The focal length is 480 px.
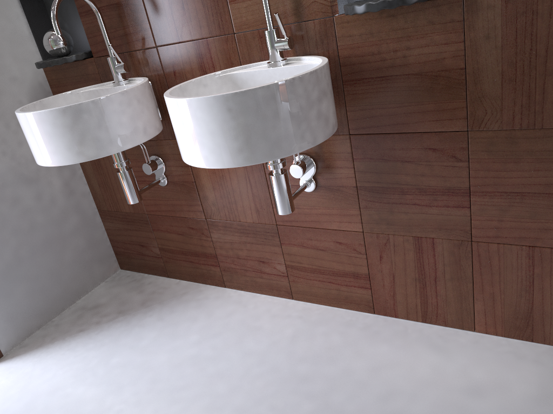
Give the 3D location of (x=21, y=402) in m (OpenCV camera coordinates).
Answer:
(-0.83, 0.64, 1.56)

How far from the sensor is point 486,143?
1.18 metres

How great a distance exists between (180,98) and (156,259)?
1170mm

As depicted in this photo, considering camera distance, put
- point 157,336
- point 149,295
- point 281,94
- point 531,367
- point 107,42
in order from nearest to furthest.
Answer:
point 281,94, point 531,367, point 107,42, point 157,336, point 149,295

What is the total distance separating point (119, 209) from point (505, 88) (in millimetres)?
1567

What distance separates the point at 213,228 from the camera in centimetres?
182

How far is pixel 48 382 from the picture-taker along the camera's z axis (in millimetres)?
1627

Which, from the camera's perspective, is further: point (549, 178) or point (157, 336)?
point (157, 336)

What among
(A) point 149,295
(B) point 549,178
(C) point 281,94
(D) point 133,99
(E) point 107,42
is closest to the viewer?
(C) point 281,94

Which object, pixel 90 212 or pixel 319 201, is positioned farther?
pixel 90 212

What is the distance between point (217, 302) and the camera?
6.11ft

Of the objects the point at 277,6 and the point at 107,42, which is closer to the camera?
the point at 277,6

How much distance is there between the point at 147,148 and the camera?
1.80 m

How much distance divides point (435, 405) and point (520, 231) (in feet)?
1.65

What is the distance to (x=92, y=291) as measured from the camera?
2.14 metres

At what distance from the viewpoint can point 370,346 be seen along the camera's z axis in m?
1.48

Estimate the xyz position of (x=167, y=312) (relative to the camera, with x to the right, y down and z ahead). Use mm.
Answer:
(-424, 414, 1866)

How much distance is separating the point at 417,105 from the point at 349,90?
187 mm

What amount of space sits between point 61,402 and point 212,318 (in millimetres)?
552

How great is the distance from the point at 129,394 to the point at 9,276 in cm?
72

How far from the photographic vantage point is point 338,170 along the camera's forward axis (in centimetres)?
143

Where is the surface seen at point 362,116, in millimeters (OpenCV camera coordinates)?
(235, -248, 1312)

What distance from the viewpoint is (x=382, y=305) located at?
5.17 ft
